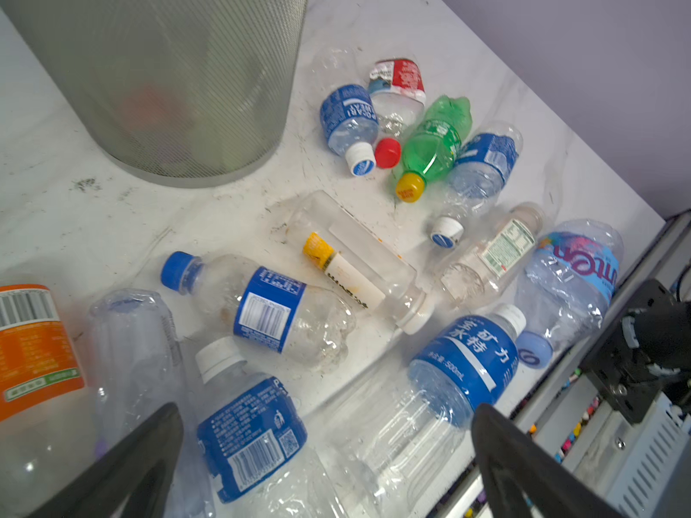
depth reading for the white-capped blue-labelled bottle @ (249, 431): 0.180m
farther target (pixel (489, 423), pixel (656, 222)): pixel (656, 222)
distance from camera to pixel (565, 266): 0.332m
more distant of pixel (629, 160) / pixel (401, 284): pixel (629, 160)
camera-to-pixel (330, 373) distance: 0.267m
